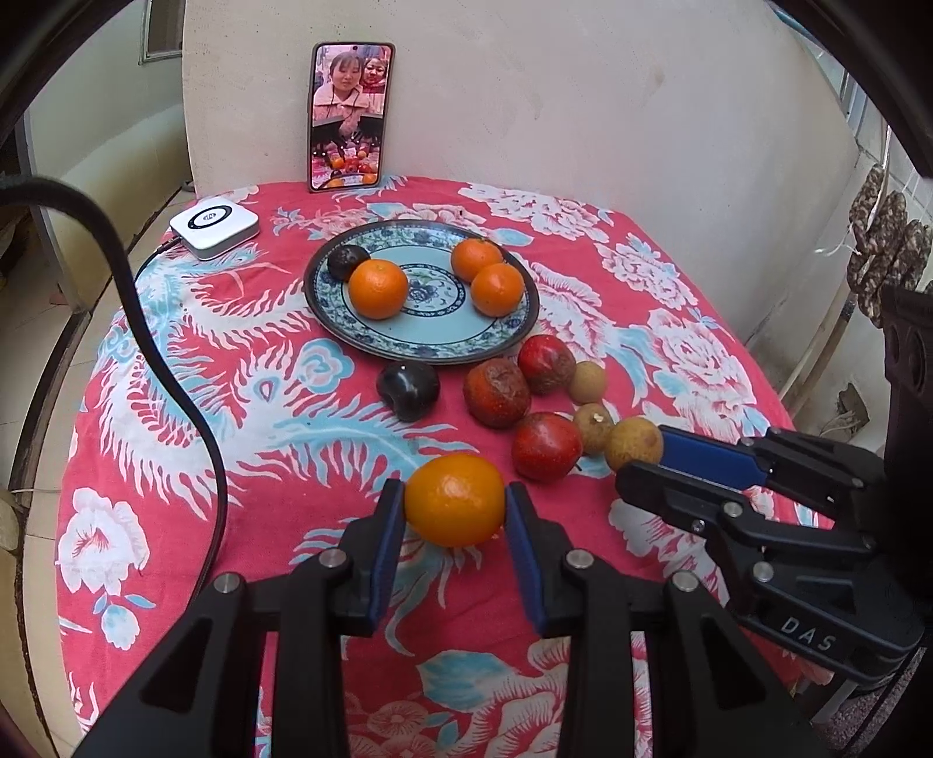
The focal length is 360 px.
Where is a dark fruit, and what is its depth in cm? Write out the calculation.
Position in the image: (497, 396)
Edge pixels: (481, 364), (511, 425)
Size in pixels = sqrt((511 - 481)**2 + (425 - 364)**2) = 68 px
True size ~ 3.1 cm
Depth = focal length * true size / size in pixels = 360 * 3.1 / 68 = 16.4 cm
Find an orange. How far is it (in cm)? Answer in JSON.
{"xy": [455, 498], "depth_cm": 10.9}
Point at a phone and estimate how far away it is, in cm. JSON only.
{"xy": [351, 143], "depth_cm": 27.1}
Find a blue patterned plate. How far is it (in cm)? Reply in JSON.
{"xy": [438, 327], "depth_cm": 20.5}
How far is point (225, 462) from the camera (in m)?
0.14
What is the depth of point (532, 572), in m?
0.08
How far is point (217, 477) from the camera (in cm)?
12.2
